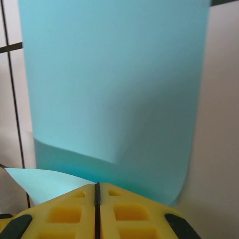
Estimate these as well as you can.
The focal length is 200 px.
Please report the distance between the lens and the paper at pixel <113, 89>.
0.091 m.
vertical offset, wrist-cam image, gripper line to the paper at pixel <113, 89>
0.045 m up.
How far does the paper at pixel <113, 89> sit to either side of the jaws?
0.007 m right.
